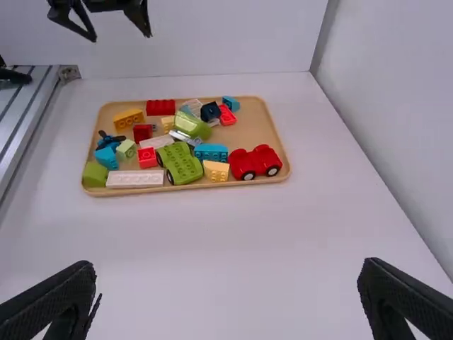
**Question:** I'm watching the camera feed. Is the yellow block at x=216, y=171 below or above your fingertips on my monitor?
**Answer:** Above

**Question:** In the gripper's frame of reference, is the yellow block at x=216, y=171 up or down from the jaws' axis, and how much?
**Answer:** Down 136 mm

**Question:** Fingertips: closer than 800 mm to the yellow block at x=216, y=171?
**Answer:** Yes

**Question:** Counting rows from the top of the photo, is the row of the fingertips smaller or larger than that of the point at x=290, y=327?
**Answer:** Smaller

